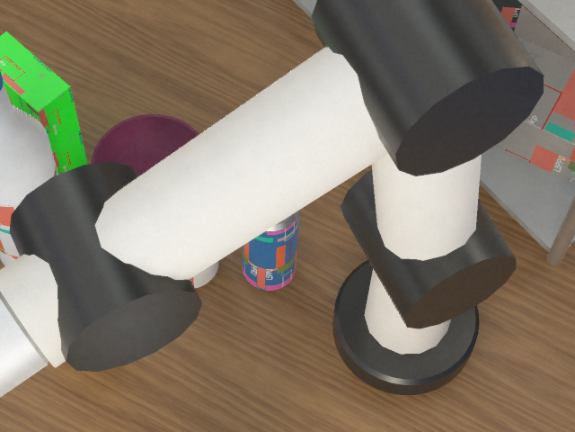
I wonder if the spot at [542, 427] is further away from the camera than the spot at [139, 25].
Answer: nope
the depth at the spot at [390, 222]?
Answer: 1.0 meters
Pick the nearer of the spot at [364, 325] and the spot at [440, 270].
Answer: the spot at [440, 270]
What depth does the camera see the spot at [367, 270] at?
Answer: 1.2 meters
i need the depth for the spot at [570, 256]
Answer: 1.3 meters
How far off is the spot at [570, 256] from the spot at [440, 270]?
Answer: 0.3 meters
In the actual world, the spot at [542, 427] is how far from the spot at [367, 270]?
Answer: 0.2 meters
